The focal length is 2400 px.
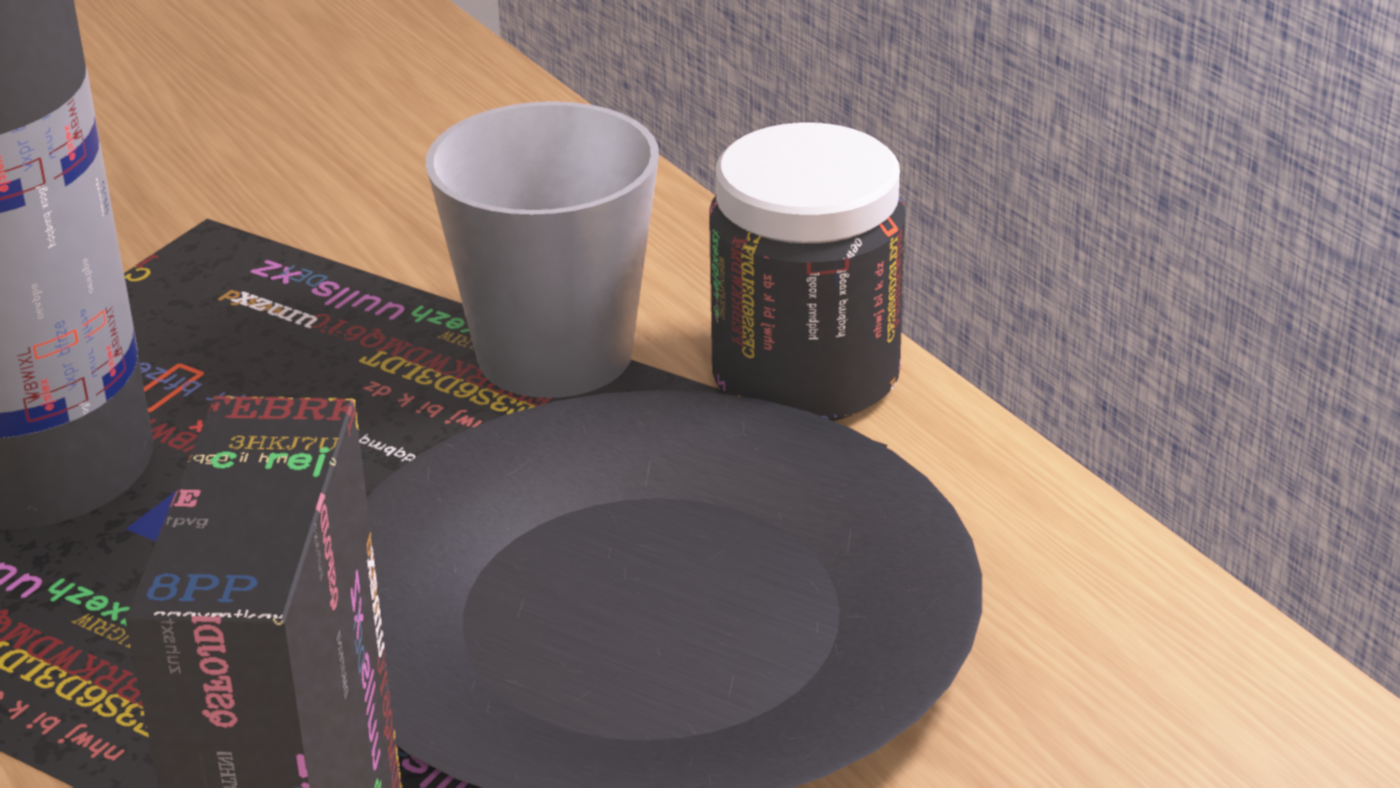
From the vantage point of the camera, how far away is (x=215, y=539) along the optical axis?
58.0cm

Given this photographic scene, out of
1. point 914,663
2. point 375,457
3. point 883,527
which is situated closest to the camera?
point 914,663

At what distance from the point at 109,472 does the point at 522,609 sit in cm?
16.9

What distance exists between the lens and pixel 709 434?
0.874 meters

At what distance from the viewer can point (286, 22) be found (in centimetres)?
119.9

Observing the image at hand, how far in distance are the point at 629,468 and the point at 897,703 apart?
162 mm

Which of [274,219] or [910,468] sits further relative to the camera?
[274,219]

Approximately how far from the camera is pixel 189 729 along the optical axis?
575 mm

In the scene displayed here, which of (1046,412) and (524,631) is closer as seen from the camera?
(524,631)

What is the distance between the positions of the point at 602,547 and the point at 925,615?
4.73 inches

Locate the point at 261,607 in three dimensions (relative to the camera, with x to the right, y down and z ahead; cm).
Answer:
(-10.2, 5.0, 55.8)

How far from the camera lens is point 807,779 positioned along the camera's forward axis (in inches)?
28.22

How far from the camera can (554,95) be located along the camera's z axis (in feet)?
3.701

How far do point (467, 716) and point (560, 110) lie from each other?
274 mm

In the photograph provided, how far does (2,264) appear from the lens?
2.618ft

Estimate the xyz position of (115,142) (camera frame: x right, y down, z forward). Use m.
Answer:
(-0.268, -0.115, 1.097)

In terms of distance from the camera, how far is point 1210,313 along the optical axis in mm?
1227

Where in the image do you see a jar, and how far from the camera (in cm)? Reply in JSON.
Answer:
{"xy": [807, 269], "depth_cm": 85.6}
